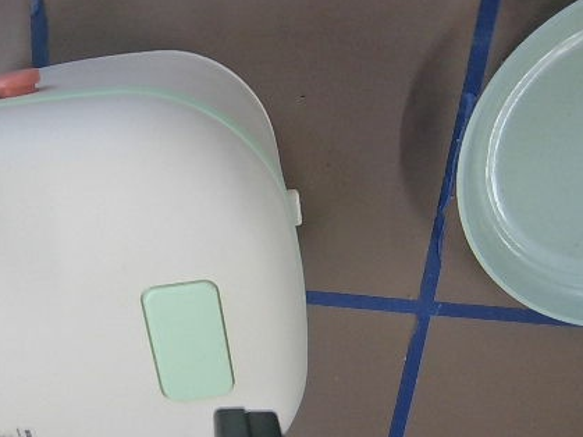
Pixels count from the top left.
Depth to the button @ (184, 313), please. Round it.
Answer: I'd say 21 cm.
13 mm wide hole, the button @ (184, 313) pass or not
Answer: No.
